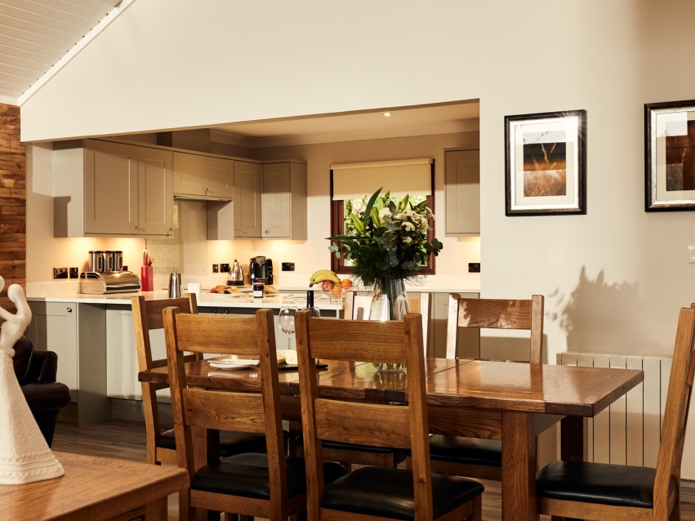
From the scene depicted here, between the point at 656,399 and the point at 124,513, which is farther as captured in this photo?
the point at 656,399

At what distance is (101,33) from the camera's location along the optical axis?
18.2ft

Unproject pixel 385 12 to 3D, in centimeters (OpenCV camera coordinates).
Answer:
(20, -136, 456)

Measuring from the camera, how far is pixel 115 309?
5.85 m

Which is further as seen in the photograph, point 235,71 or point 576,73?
point 235,71

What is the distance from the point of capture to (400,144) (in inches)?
316

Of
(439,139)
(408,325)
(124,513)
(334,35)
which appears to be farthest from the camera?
(439,139)

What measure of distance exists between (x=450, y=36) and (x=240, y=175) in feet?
12.9

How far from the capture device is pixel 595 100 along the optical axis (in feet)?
13.5

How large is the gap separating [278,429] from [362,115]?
4.80 m

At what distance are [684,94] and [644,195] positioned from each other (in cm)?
50

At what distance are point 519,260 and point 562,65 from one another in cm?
100

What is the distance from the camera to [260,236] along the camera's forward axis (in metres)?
8.22

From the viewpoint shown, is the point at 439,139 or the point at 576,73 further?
the point at 439,139

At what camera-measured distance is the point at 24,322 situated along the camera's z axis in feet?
5.05

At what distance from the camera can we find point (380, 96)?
4.59 metres

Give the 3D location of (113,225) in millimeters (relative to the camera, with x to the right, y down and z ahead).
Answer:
(-1806, -268, 6240)

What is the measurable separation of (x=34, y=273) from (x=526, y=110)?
3.77 meters

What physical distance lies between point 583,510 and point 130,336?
3.99 metres

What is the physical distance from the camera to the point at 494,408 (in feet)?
7.93

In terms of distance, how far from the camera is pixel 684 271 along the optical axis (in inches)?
156

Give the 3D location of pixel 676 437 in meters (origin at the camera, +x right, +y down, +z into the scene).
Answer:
(0.95, 0.51, 2.42)

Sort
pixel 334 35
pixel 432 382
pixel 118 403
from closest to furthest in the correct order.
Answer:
pixel 432 382 → pixel 334 35 → pixel 118 403
